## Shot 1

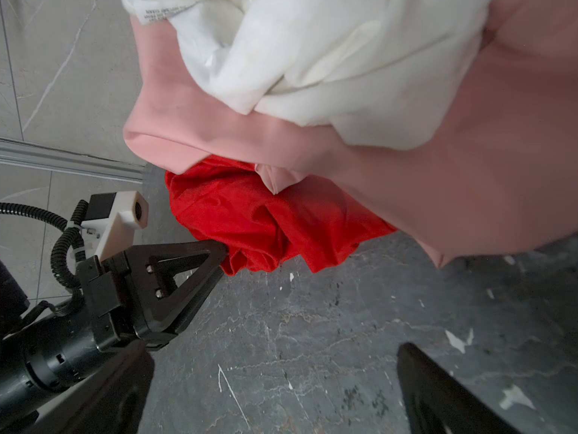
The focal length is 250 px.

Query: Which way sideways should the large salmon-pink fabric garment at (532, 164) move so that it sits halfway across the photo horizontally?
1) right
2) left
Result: 2
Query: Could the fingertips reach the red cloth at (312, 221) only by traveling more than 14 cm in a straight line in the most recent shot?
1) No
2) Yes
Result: 1
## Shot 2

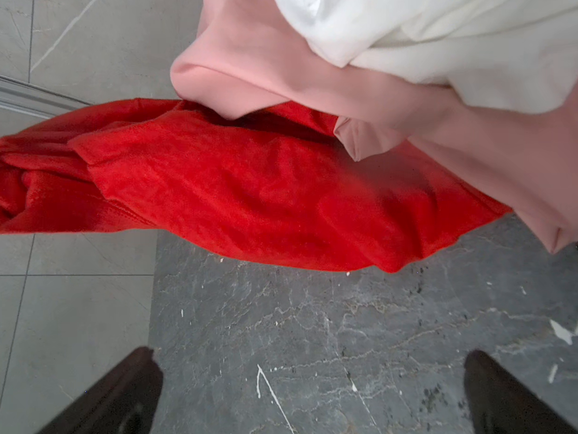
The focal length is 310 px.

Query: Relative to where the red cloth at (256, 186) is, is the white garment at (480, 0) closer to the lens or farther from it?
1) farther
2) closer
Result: 2
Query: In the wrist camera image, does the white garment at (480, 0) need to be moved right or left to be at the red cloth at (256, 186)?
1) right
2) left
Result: 2
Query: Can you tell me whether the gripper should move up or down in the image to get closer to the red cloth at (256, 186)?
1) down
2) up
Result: 2
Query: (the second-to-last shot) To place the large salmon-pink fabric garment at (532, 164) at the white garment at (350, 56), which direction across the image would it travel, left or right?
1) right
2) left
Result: 2
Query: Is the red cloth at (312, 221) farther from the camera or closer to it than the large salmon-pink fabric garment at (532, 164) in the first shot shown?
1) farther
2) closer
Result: 1
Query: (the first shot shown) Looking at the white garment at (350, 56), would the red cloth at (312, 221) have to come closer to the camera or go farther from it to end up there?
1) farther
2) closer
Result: 2
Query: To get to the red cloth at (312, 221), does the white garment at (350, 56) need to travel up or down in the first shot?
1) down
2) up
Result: 1
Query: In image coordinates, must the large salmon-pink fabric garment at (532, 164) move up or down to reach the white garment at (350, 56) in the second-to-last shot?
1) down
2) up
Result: 2
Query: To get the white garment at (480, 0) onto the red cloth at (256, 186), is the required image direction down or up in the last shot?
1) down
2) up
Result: 1
